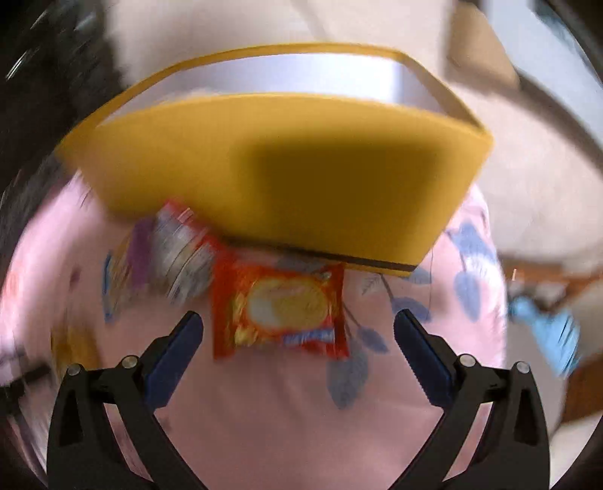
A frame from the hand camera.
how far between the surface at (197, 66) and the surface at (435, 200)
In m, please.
0.35 meters
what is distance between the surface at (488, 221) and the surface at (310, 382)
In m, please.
0.23 meters
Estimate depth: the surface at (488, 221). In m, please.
0.18 meters
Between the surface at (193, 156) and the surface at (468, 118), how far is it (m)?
0.15 meters
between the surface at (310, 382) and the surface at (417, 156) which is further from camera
the surface at (310, 382)
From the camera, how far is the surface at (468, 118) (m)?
0.09 meters
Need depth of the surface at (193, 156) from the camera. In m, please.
0.10 meters
